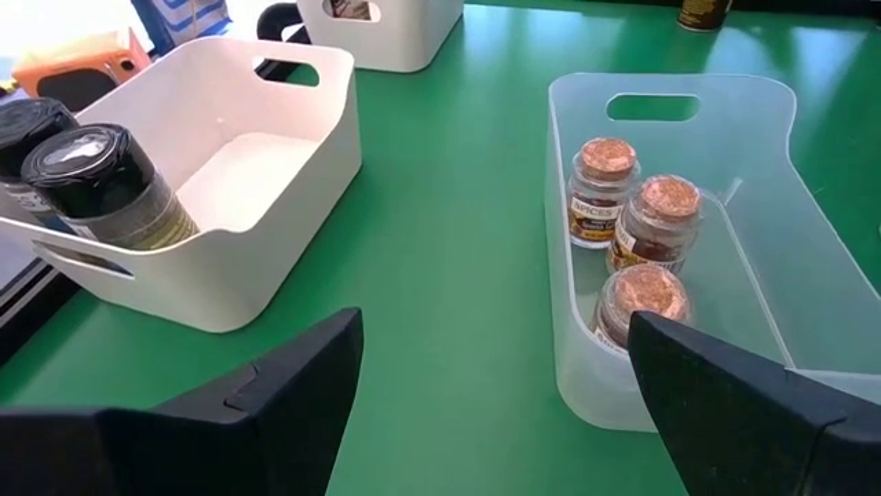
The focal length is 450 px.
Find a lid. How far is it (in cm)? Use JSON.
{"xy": [90, 170], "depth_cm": 18.9}
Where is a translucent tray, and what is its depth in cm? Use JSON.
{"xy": [785, 296], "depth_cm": 24.1}
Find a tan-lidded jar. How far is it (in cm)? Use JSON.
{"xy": [603, 177], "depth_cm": 24.2}
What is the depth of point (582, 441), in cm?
21.4
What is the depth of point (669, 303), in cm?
18.8
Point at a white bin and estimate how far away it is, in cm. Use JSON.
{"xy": [249, 139], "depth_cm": 37.3}
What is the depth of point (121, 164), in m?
0.196
